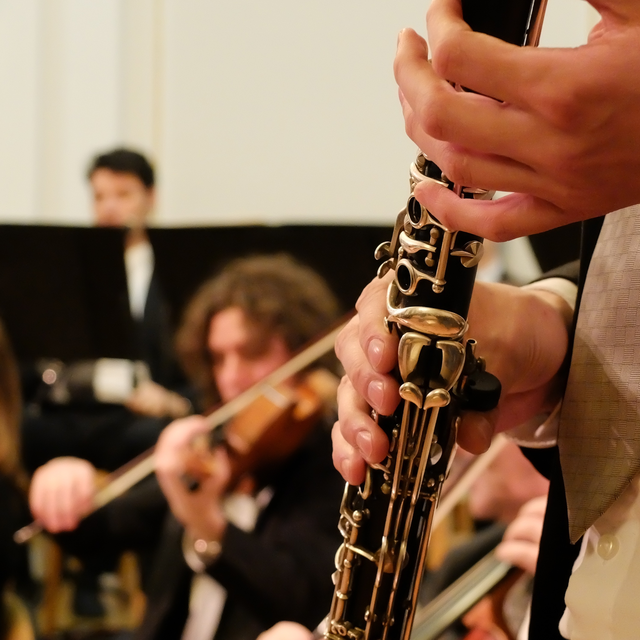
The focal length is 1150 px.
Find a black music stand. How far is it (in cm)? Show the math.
Location: (237, 242)
Edges: (157, 259), (389, 238)
Size in pixels = √((389 - 157)² + (259 - 238)²) = 233 px
Real size ≈ 49.0 cm
Depth = focal length · real size / size in pixels = 1150 · 49.0 / 233 = 241.8 cm
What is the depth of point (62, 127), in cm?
360.6
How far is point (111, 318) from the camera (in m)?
2.519
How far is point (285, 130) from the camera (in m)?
3.428
